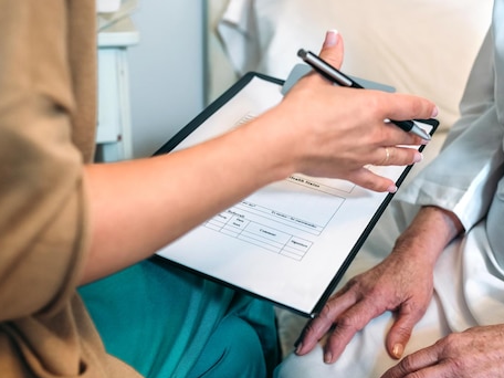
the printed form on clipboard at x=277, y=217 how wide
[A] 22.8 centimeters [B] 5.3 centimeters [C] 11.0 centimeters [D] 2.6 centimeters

[A] 22.8 centimeters

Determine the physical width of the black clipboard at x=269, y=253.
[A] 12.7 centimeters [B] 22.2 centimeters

[B] 22.2 centimeters

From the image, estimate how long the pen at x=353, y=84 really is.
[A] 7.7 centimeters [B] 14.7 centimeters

[B] 14.7 centimeters

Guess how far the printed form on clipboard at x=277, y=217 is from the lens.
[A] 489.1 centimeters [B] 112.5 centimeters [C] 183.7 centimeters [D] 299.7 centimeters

[B] 112.5 centimeters

